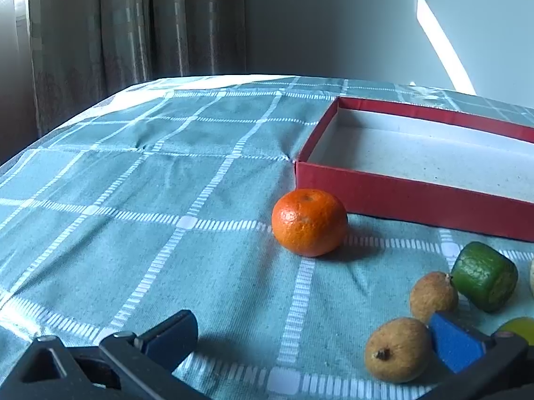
> If the camera turned away from the brown rough-skinned round fruit near [398, 349] by mistake, from which edge of the view would the brown rough-skinned round fruit near [398, 349] leave, right or left?
right
> Suppose the image were accidentally flipped horizontally. Would the brown rough-skinned round fruit near [398, 349] then show up to the right or left of the round orange mandarin near [309, 229]?
left
> Using a depth slice that isolates whichever of the brown rough-skinned round fruit near [398, 349] and the round orange mandarin near [309, 229] is nearer, would the slice exclude the round orange mandarin near [309, 229]?
yes
> For an observer way out past the brown rough-skinned round fruit near [398, 349] and the round orange mandarin near [309, 229], facing the camera, which would be the background object, the brown rough-skinned round fruit near [398, 349] or the round orange mandarin near [309, 229]?
the brown rough-skinned round fruit
